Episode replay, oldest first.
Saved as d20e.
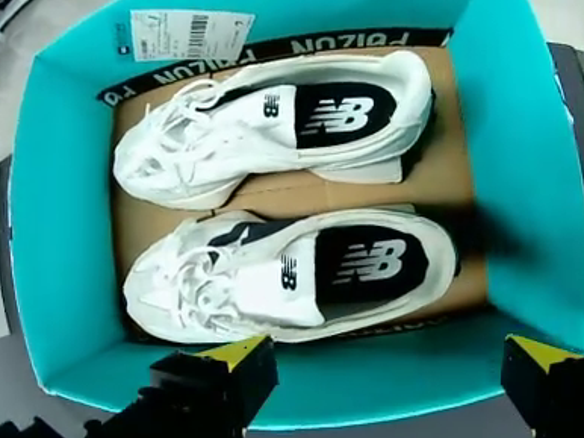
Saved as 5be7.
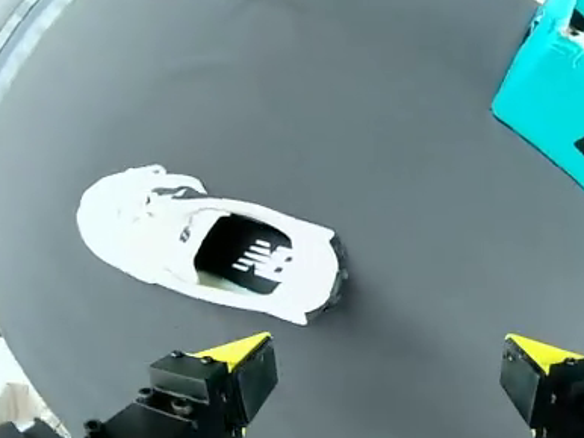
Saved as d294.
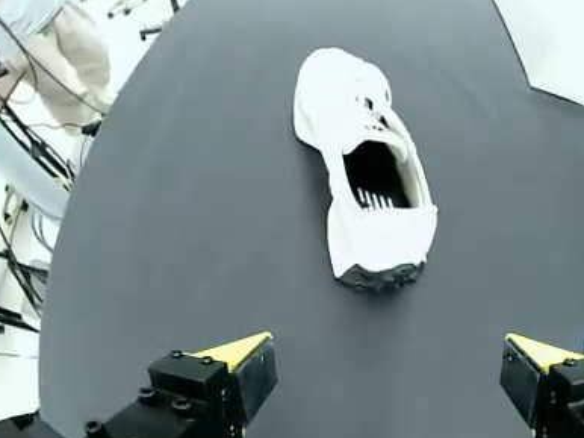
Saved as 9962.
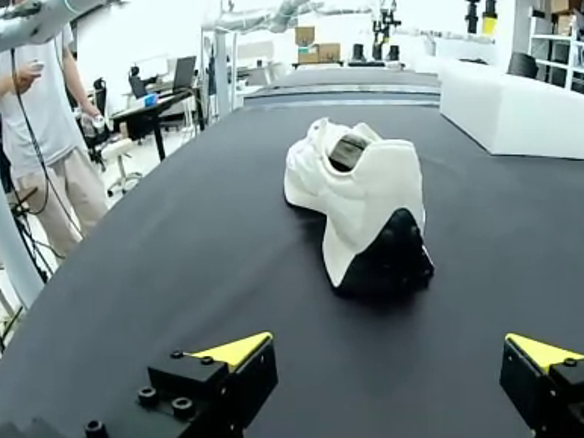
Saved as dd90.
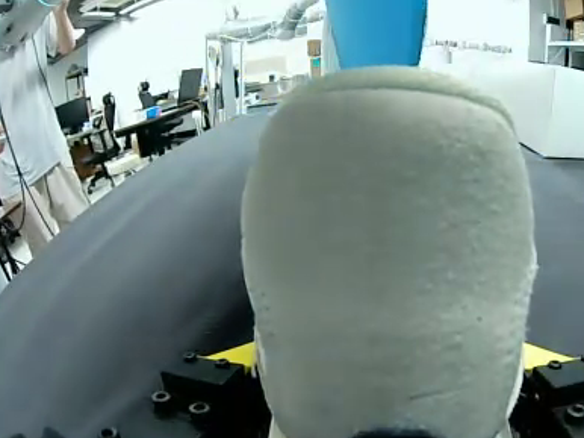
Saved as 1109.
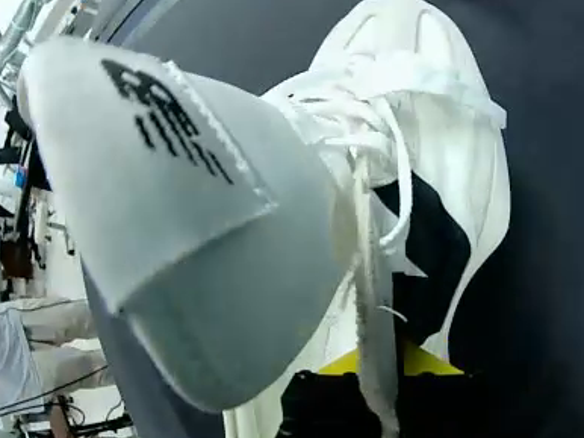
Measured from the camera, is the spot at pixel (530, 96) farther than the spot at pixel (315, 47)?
No
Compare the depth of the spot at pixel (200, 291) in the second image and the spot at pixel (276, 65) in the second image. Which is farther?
The spot at pixel (276, 65) in the second image
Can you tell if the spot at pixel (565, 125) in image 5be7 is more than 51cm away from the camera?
No
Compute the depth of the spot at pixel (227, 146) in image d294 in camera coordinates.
37.2cm
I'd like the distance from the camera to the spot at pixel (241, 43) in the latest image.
37.0cm
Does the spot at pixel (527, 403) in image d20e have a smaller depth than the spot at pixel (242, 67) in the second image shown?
Yes
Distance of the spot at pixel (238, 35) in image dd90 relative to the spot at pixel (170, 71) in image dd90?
365.8cm
